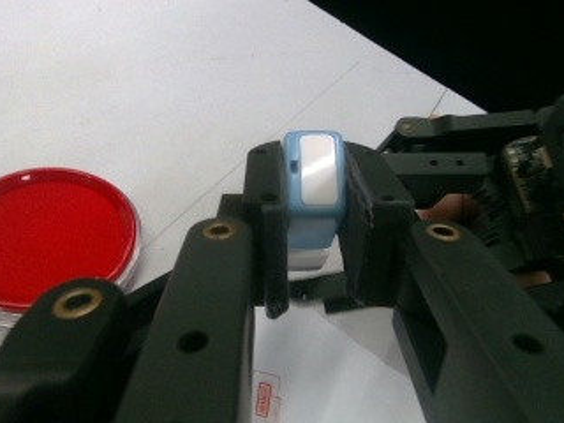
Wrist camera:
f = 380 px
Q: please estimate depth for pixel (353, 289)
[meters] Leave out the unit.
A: 0.096
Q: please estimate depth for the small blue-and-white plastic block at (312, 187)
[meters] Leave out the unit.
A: 0.102
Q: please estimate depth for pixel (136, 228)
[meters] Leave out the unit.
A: 0.189
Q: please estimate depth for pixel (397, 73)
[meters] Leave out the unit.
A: 0.411
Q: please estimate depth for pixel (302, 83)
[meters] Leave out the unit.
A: 0.340
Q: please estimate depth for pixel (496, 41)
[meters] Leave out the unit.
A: 0.530
